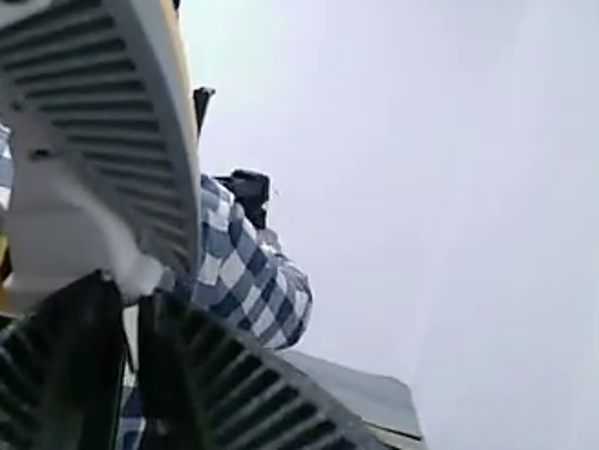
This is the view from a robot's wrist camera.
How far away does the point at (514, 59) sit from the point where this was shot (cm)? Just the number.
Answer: 175.0
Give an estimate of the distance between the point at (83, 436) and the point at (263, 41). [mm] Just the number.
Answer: 1783
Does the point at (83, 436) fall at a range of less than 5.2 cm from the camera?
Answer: No
